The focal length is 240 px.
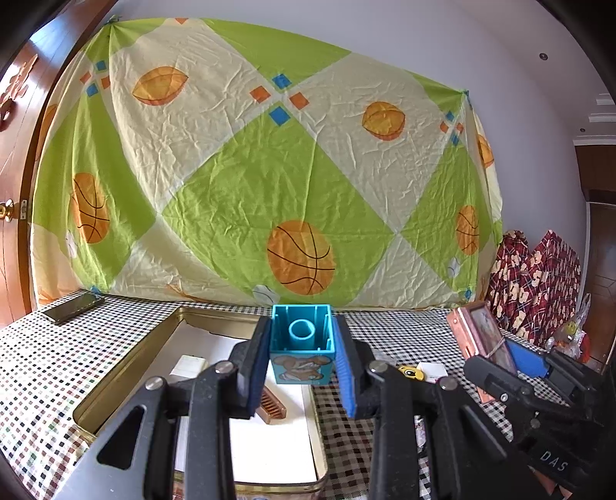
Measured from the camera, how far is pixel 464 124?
0.567m

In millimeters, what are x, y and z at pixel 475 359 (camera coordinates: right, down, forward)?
(109, 60, 108)

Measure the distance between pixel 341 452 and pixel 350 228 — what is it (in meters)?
0.443

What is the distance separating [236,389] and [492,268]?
1.006 metres

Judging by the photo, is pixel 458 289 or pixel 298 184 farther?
pixel 458 289

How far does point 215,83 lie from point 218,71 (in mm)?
38

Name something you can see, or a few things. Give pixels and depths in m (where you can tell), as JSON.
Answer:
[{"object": "yellow toy", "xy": [409, 372]}, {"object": "blue toy block", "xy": [301, 354], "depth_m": 0.106}, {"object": "white cube", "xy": [191, 365], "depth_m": 0.237}, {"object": "black phone", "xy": [73, 308]}, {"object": "open gold tin", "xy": [127, 369], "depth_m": 0.182}, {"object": "white card", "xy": [432, 371], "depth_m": 0.270}]

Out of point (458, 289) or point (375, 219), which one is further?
point (458, 289)

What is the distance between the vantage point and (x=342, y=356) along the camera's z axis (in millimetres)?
92

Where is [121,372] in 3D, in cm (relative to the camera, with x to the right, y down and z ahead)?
(-18.4, 11.2, 16.8)

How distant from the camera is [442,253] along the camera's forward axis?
1.972ft

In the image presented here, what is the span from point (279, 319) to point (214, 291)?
16.46 inches

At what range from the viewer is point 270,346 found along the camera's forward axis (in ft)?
0.357

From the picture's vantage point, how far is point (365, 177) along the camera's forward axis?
0.510 metres

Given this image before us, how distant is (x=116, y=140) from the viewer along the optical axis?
1.190 ft

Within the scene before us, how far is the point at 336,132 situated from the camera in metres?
0.477

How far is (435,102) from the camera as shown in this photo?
53.4 cm
